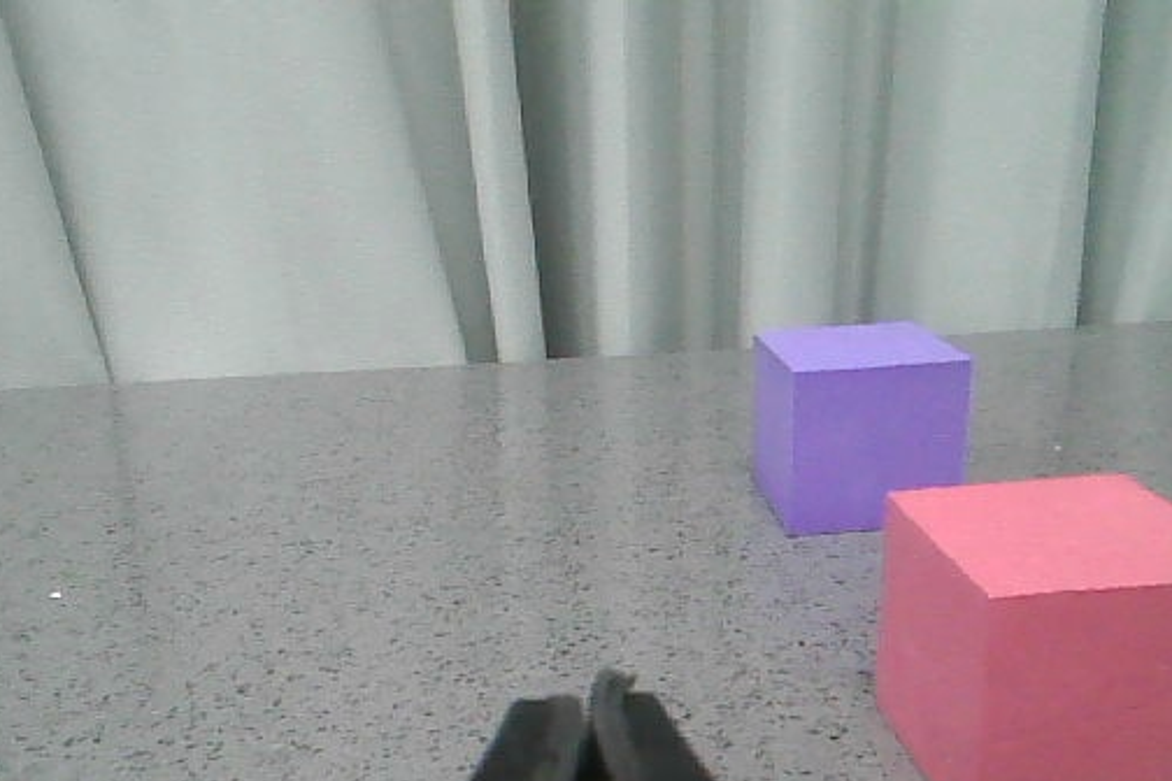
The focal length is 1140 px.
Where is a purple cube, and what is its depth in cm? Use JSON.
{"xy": [861, 424], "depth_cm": 38.4}
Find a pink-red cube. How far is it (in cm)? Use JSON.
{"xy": [1066, 654], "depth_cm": 22.7}
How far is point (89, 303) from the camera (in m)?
0.63
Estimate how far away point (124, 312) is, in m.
0.63
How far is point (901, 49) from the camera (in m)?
0.64
